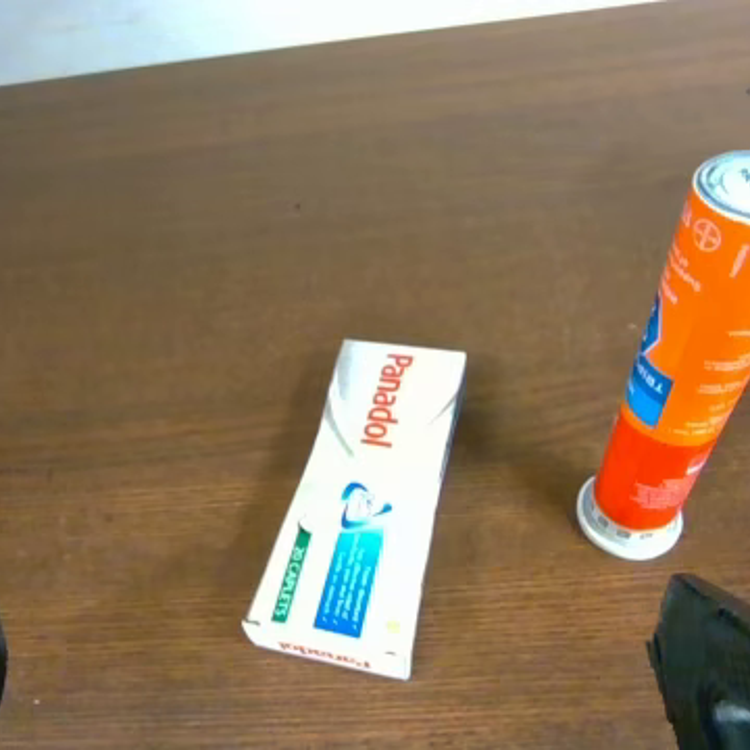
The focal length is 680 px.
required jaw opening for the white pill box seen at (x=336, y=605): 4.6 centimeters
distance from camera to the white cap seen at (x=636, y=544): 22.7 centimeters
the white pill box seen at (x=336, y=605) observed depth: 20.3 centimeters
